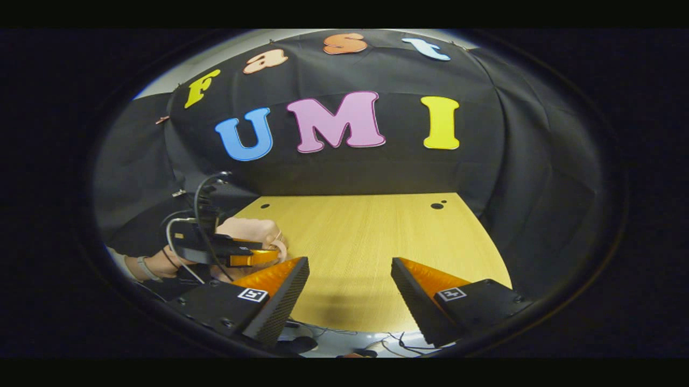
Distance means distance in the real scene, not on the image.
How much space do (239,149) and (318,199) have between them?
0.56 metres

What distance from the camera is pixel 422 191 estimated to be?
74.9 cm

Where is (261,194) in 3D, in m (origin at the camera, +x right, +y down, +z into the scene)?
(-0.516, -0.086, 0.917)

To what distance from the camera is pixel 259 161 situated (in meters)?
0.73

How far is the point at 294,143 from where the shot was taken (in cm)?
65.3

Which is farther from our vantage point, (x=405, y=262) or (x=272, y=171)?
(x=272, y=171)

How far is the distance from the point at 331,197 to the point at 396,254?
1.679ft

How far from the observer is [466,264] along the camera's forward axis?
0.34 m

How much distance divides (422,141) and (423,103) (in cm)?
20.3

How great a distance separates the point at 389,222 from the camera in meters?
0.60

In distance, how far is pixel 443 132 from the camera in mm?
523

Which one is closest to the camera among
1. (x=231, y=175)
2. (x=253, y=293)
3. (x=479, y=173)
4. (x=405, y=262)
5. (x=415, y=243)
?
(x=253, y=293)

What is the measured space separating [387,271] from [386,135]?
1.847 feet

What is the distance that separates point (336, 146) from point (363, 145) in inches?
4.49

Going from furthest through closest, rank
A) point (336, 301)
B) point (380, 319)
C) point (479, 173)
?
point (479, 173) → point (336, 301) → point (380, 319)

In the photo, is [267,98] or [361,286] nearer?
[361,286]

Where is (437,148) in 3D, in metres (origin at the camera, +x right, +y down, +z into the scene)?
(0.409, -0.289, 0.581)

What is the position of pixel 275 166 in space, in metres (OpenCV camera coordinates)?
(-0.352, -0.227, 0.748)

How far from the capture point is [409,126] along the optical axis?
543mm

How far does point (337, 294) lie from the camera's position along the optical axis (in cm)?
34.6

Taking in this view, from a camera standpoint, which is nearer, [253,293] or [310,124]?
[253,293]

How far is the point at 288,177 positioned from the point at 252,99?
535 millimetres

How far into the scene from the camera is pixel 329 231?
1.972ft
